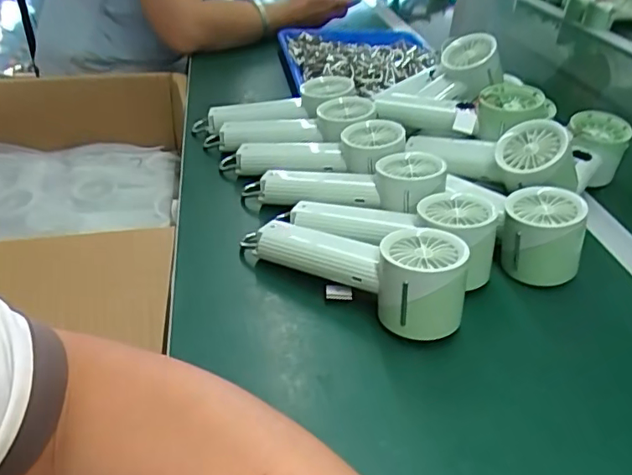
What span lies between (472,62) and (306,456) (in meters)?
0.51

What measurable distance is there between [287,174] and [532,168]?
8.98 inches

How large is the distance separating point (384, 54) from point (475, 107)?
25.6 cm

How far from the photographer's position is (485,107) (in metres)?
0.55

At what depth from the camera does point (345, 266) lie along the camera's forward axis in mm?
419

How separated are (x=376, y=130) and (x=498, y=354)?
253mm

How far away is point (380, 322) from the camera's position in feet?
1.38

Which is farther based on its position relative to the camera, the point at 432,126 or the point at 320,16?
the point at 320,16

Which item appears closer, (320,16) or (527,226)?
(527,226)

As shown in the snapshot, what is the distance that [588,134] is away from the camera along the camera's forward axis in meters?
0.60

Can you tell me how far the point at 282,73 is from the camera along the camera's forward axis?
3.150 ft

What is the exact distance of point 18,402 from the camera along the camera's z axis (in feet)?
0.80

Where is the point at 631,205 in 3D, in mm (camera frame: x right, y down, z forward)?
(615, -63, 1065)

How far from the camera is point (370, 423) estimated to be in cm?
34.7

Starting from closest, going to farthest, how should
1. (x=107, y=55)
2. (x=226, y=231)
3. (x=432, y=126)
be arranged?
(x=226, y=231) < (x=432, y=126) < (x=107, y=55)

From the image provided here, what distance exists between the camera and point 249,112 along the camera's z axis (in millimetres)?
626

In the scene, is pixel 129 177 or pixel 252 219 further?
pixel 129 177

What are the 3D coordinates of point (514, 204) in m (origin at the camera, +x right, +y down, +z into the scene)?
(0.167, -0.028, 0.461)

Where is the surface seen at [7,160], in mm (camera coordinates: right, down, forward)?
(-482, -120, 853)

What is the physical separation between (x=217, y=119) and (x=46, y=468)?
441mm

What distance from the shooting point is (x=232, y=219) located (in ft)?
1.71

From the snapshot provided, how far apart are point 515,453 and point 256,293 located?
221mm

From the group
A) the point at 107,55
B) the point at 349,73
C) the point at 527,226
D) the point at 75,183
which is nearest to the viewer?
the point at 527,226
